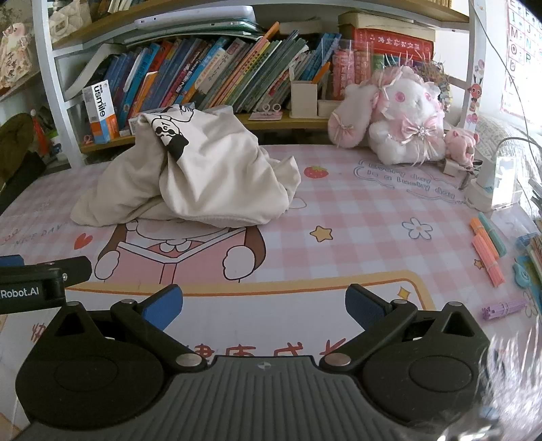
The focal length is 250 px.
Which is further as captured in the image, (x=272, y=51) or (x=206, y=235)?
(x=272, y=51)

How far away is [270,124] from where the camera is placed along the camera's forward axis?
1.536 ft

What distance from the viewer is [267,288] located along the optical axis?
224 mm

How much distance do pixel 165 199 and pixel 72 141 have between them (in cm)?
44.8

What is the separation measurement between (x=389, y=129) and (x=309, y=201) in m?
0.199

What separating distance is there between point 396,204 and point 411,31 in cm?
41.4

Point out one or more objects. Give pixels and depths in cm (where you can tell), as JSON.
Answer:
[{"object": "plush toy", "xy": [403, 125], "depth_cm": 35.0}, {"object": "stick bundles", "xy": [487, 251]}]

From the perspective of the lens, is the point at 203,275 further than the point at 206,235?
No

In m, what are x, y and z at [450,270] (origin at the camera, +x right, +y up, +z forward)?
(0.206, -0.049, 0.218)

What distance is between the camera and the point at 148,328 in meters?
0.066

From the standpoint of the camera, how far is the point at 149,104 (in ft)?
1.631

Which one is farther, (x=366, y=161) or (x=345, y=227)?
(x=366, y=161)

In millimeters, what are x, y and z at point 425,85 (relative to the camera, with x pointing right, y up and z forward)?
(289, 246, 328)

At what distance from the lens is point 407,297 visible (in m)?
0.204

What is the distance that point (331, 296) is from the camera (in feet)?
0.703

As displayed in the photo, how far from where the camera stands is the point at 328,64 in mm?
387

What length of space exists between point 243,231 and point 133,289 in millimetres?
135

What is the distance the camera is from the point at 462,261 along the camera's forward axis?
22.5 cm
